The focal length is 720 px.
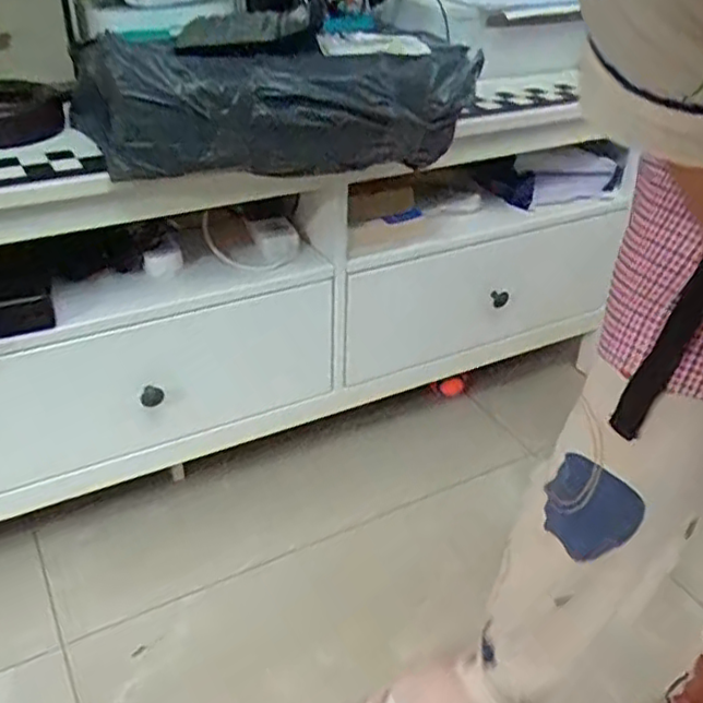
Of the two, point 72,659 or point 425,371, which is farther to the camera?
point 425,371

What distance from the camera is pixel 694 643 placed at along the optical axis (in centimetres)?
91.7

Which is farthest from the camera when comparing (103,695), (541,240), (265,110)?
(541,240)

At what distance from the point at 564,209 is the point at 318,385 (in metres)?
0.507

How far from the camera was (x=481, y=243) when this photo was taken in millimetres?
1149

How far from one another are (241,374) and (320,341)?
12.6cm

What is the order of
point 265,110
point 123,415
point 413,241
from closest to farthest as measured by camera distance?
point 265,110
point 123,415
point 413,241

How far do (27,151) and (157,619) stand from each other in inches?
24.42

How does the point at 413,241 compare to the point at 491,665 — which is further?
the point at 413,241

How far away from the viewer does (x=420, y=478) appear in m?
1.187

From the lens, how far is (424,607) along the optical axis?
1003 mm

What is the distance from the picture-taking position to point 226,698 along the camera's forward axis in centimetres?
89.9

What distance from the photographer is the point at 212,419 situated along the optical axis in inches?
41.34

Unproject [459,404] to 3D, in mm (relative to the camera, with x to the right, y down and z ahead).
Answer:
(198, 97, 1323)

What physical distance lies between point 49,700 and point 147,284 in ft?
1.775

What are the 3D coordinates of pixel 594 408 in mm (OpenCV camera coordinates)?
(176, 42, 523)

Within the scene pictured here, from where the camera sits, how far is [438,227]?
3.595ft

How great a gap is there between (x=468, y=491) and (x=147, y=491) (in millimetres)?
514

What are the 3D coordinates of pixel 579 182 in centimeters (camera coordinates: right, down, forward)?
(37.9, -28.1, 120.0)

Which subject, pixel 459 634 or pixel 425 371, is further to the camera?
pixel 425 371

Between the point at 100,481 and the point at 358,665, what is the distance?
43.3 cm

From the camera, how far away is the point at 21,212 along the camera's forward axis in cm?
77.3

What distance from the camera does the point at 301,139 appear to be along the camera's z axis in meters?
0.756
